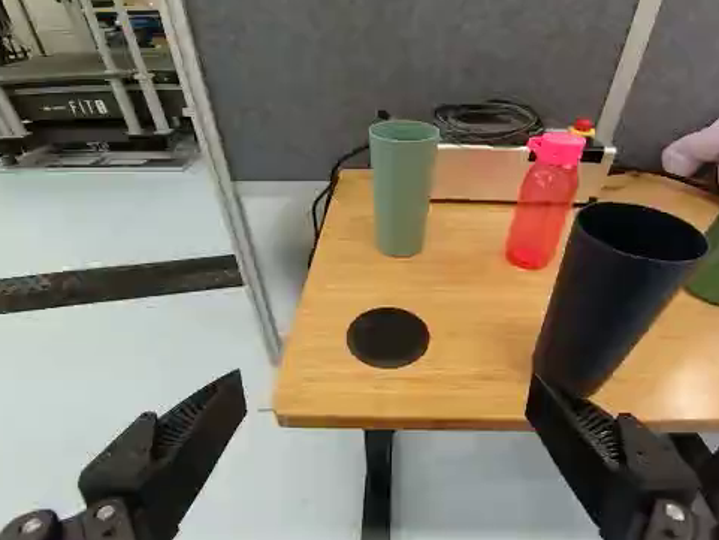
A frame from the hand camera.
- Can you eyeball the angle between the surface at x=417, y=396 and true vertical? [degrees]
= 90
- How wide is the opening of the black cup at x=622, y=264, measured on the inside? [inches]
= 3.3
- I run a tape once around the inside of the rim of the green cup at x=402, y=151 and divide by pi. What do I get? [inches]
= 3.3
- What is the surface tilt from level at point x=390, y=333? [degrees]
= 1
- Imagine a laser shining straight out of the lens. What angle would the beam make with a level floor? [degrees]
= 36
